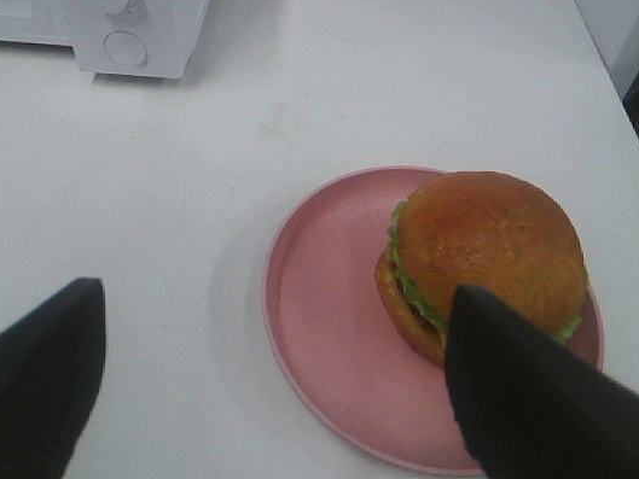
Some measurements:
How far should the hand move laterally to line up with the burger? Measure in millimetres. Right: 102 mm.
In 3D, how far are the fingertips from the pink plate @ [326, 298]? Measure in millimetres. 270 mm.
How far does the TCP still need to travel forward to reach the level of the burger? Measure in millimetres. 165 mm.
